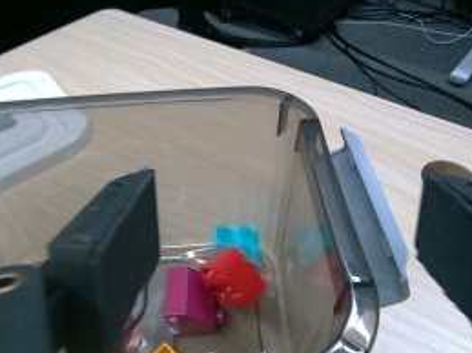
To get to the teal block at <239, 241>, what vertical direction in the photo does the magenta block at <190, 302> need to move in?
Up.
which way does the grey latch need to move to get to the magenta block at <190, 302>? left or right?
Left.
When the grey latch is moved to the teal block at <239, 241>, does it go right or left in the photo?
Left.
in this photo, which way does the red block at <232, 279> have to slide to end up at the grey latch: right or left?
Right.
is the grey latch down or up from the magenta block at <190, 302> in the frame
Up.
